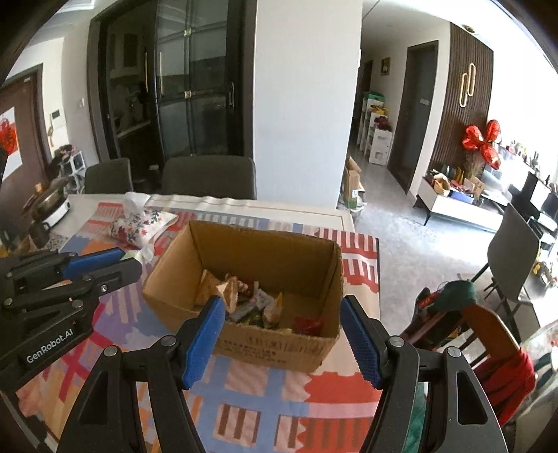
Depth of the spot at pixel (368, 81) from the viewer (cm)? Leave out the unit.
335.9
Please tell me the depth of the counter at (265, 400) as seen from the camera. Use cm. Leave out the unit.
25.0
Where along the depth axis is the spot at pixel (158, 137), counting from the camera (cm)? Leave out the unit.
136.4
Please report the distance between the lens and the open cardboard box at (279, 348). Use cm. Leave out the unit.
21.6
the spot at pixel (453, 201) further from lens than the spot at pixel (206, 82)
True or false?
True
